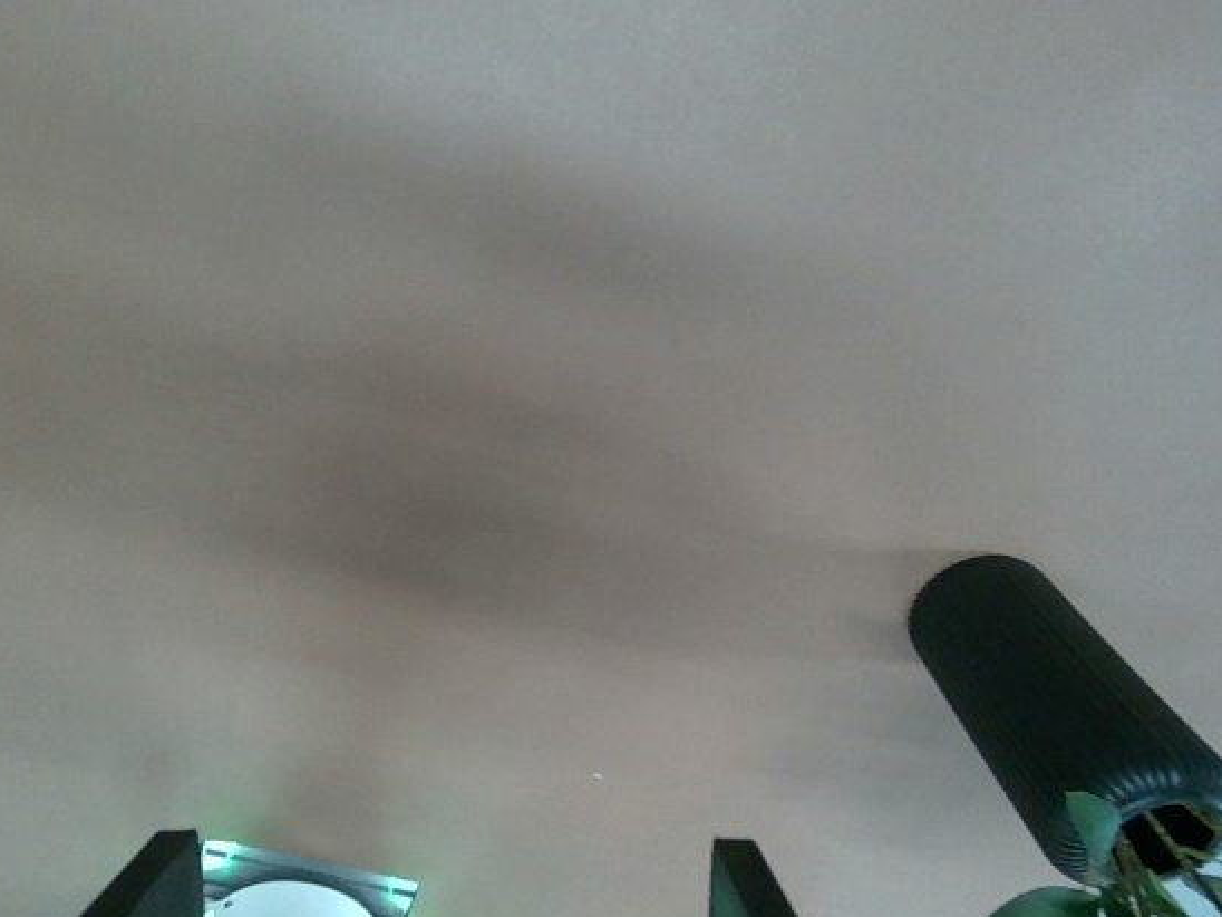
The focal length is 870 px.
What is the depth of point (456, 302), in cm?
47.5
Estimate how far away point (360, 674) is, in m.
0.605
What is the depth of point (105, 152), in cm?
43.5
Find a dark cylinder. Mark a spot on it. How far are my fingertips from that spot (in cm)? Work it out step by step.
Where the fingertips would meet: at (463, 853), depth: about 16.4 cm
Dark cylinder: at (1058, 712), depth: about 44.3 cm
Forward = object depth - fingertip depth = 44.3 - 16.4 = 27.9 cm
Right of the fingertips: about 28.9 cm
Down from the fingertips: about 3.0 cm
Total distance = sqrt(forward^2 + right^2 + down^2) = sqrt(27.9^2 + 28.9^2 + 3.0^2) = 40.3 cm
